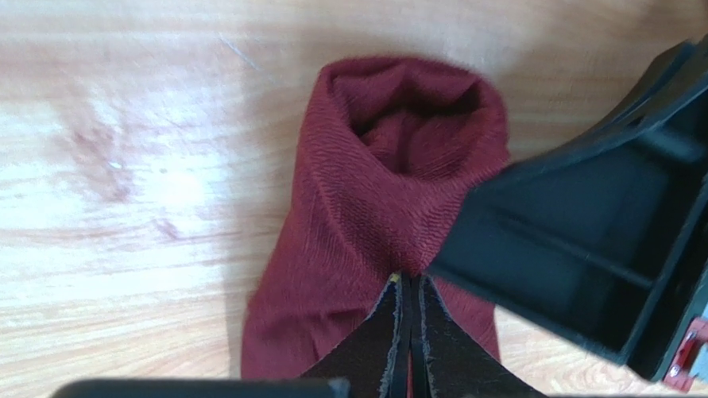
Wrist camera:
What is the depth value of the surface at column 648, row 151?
134 millimeters
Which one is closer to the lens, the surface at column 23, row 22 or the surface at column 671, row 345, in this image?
the surface at column 671, row 345
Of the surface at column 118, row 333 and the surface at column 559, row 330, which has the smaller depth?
the surface at column 559, row 330
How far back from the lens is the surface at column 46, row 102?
166 millimeters
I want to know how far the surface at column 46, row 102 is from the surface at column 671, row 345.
189 millimeters
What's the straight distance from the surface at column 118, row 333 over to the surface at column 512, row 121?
162 millimeters
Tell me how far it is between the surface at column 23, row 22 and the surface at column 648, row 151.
179 millimeters
